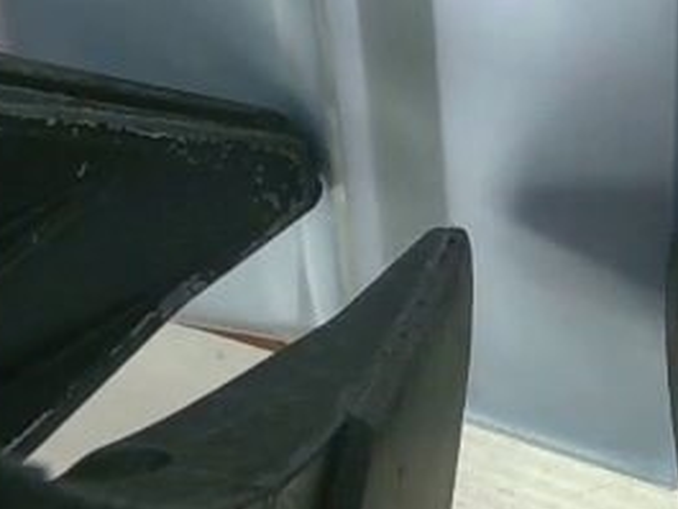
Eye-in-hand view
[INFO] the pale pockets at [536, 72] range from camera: 146 millimeters
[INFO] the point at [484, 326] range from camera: 173 millimeters
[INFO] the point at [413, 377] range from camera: 98 millimeters
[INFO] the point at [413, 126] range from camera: 163 millimeters
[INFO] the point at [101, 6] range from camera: 189 millimeters
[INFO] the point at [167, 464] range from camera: 78 millimeters
